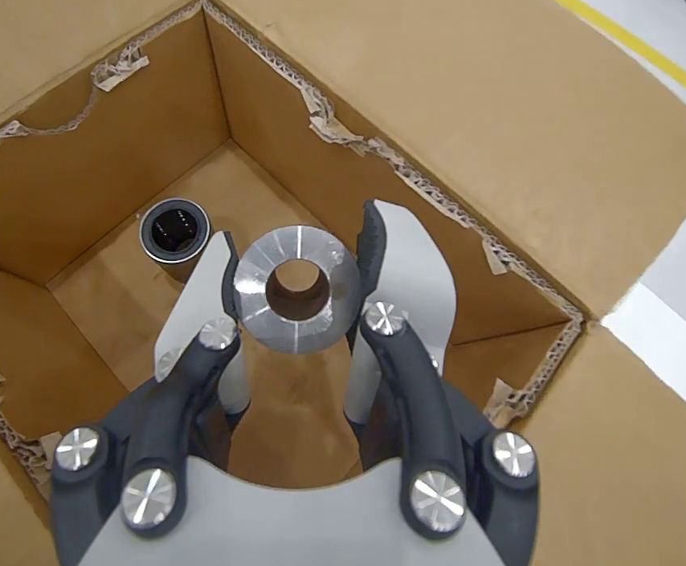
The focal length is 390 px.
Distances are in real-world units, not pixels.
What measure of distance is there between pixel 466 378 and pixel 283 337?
0.185 meters

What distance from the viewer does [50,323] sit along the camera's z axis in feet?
0.870

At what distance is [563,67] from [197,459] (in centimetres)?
24.4

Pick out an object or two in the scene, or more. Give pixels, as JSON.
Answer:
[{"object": "shiny metal ring", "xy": [294, 327]}]

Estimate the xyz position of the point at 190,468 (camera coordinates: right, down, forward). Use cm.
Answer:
(-2.6, 3.2, 6.6)

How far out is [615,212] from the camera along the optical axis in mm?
197

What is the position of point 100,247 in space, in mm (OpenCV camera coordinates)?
(-217, -30, 320)

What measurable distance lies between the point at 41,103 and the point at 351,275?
21.6 centimetres

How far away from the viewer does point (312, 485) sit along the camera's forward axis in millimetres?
303

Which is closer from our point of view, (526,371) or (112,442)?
(112,442)

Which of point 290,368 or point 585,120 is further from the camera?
point 290,368

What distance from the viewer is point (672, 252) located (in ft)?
3.790

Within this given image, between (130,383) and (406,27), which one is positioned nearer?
(406,27)

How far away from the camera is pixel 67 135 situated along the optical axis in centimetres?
21.6

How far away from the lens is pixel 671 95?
0.197 metres

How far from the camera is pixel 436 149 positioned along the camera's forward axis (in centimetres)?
20.3

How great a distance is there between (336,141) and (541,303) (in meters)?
0.143

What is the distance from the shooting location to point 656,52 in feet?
4.553
